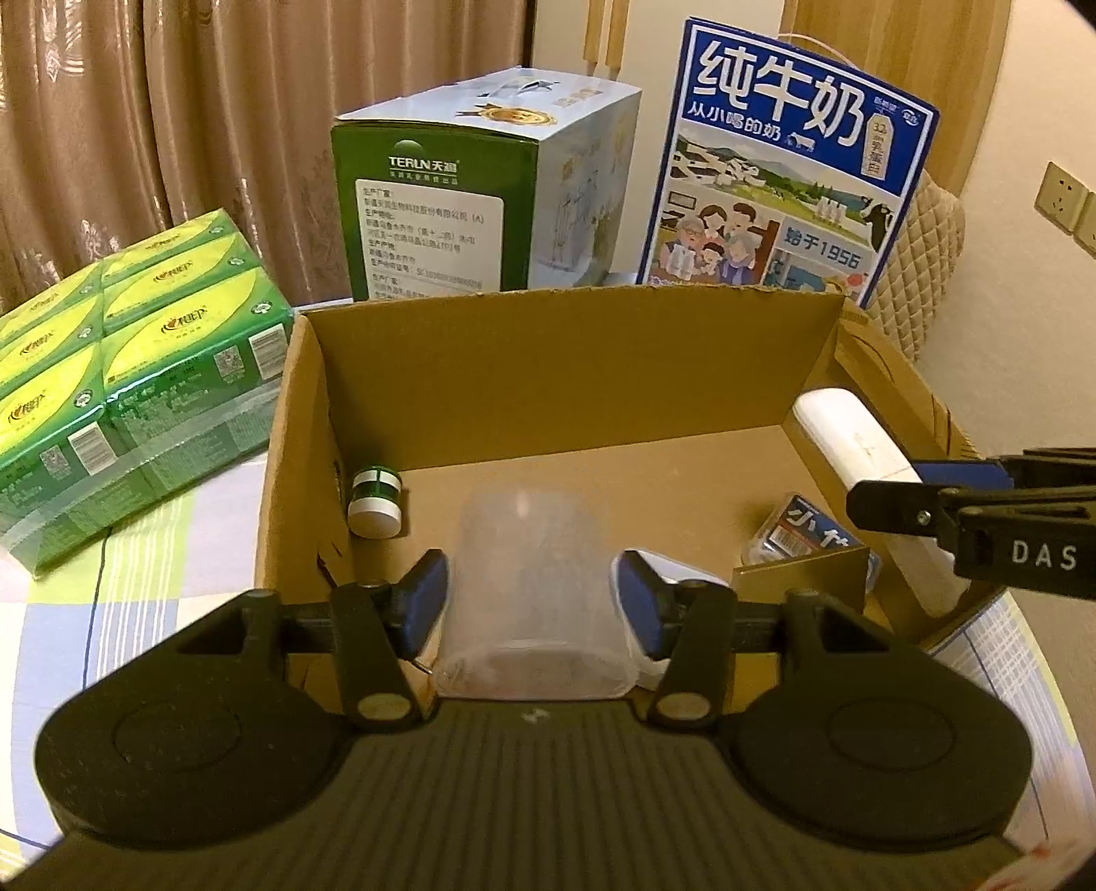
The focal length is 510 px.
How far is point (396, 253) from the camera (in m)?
0.277
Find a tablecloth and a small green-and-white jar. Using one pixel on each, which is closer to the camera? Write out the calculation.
Tablecloth: at (136, 589), depth ≈ 23.7 cm
Small green-and-white jar: at (375, 491), depth ≈ 27.4 cm
Compare the depths: 23.7 < 27.4
Closer to the camera: tablecloth
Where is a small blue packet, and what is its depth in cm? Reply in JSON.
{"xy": [801, 528], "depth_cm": 27.7}
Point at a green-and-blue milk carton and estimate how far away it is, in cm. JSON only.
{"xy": [479, 185], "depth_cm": 23.1}
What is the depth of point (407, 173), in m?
0.237
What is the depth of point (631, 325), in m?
0.266
